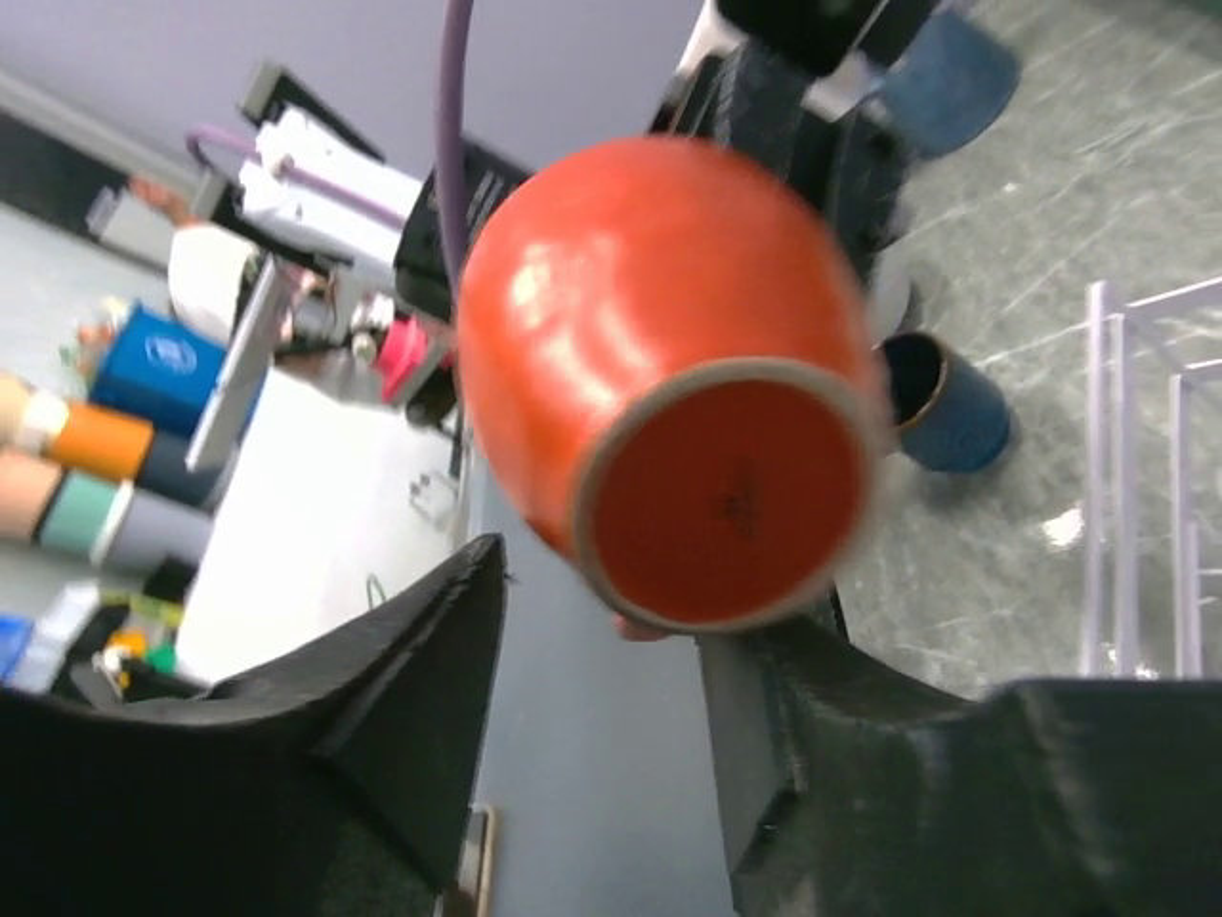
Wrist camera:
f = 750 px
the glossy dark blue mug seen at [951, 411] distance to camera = 0.398 meters
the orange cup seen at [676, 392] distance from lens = 0.079 meters
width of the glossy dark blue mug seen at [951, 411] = 0.059 meters
